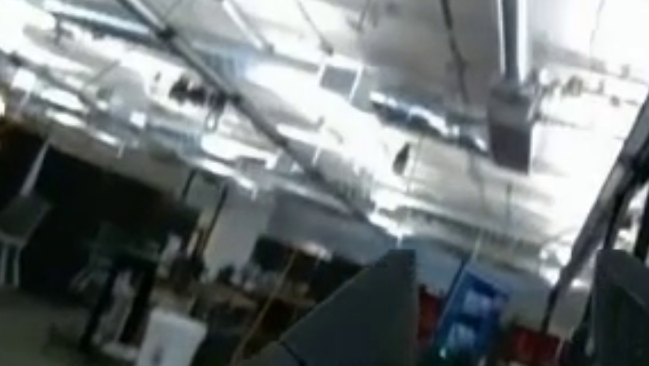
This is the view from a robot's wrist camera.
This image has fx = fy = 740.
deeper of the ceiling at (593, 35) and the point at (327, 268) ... the point at (327, 268)
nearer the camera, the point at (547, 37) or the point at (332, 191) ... the point at (547, 37)
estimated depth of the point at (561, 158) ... 5.18m
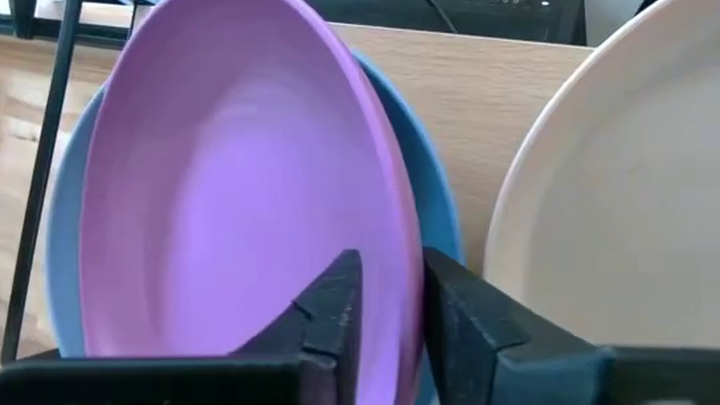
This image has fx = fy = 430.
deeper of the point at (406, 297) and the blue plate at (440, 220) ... the blue plate at (440, 220)
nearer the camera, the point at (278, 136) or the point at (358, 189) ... the point at (358, 189)
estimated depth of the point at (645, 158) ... 0.13m
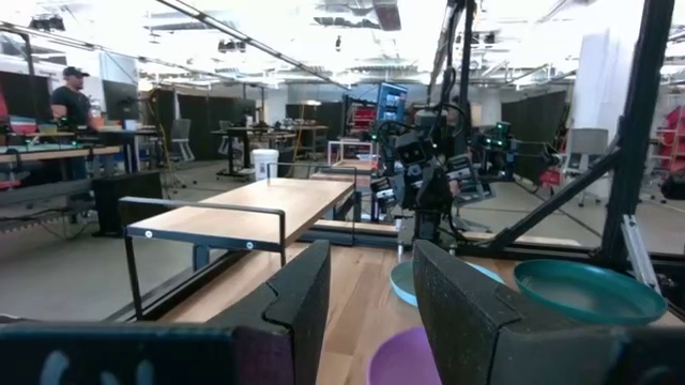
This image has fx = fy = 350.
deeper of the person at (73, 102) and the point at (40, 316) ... the person at (73, 102)
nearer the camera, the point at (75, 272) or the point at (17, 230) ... the point at (75, 272)
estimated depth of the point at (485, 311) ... 0.06m
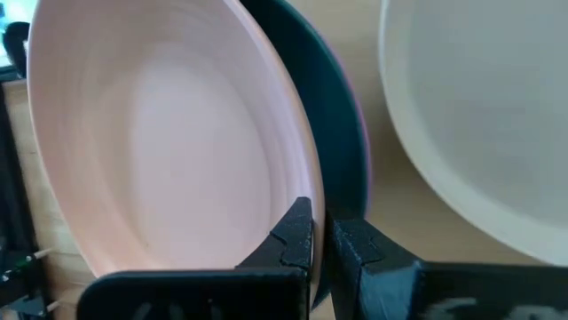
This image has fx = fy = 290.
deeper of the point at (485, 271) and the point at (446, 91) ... the point at (446, 91)
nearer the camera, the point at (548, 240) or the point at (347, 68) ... the point at (548, 240)
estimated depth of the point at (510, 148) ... 0.13m
